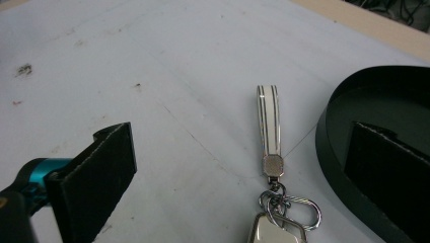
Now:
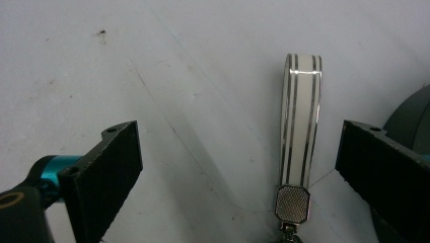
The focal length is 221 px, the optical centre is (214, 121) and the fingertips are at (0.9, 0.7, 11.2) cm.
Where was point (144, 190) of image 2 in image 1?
[176, 174]
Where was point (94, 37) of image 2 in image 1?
[133, 88]
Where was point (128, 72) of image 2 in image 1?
[158, 106]
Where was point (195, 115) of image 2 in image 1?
[205, 127]
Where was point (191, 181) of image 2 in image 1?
[207, 165]
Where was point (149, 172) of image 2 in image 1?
[178, 163]
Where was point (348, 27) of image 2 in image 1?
[289, 72]
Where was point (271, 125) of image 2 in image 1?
[254, 127]
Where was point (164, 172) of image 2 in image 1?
[189, 161]
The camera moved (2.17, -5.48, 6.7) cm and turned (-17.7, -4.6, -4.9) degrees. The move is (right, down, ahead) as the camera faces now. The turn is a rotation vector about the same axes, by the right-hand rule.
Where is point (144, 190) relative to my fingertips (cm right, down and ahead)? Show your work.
Match in image 1: (176, 174)
Lens distortion: small
Without the rotation = (176, 174) rotated by (17.7, 4.6, 4.9) degrees = (193, 102)
Parallax in y = 102 − 190 = -88 px
Pixels from centre = 102 − 121 = -19 px
Depth = (focal length × move down − pixels from centre × move ahead) ÷ parallax = (221 × (-5.48) − (-19) × 6.7) ÷ (-88) = (-1211.08 − (-127.3)) ÷ (-88) = -1083.78 ÷ (-88) = 12.3 cm
Right of the camera = (x − centre x) × depth ÷ focal length = (144 − 214) × 12.3 ÷ 221 = -3.9 cm
Down from the camera = (y − centre y) × depth ÷ focal length = (190 − 121) × 12.3 ÷ 221 = 3.8 cm
Offset = (right, down, depth) − fingertips = (-3.9, 3.8, 12.3) − (0.9, 0.7, 11.2) = (-4.8, 3.1, 1.1) cm
Between the fingers? no
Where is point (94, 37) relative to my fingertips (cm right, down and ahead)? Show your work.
Match in image 1: (133, 88)
Lens distortion: small
Without the rotation = (133, 88) rotated by (17.7, 4.6, 4.9) degrees = (152, 7)
Parallax in x = 152 − 94 = 58 px
Pixels from centre = 152 − 214 = -62 px
Depth = (focal length × move right − pixels from centre × move ahead) ÷ parallax = (221 × 2.17 − (-62) × 6.7) ÷ 58 = (479.57 − (-415.4)) ÷ 58 = 894.97 ÷ 58 = 15.4 cm
Right of the camera = (x − centre x) × depth ÷ focal length = (94 − 214) × 15.4 ÷ 221 = -8.4 cm
Down from the camera = (y − centre y) × depth ÷ focal length = (37 − 121) × 15.4 ÷ 221 = -5.9 cm
Offset = (right, down, depth) − fingertips = (-8.4, -5.9, 15.4) − (0.9, 0.7, 11.2) = (-9.3, -6.6, 4.2) cm
Between the fingers? no
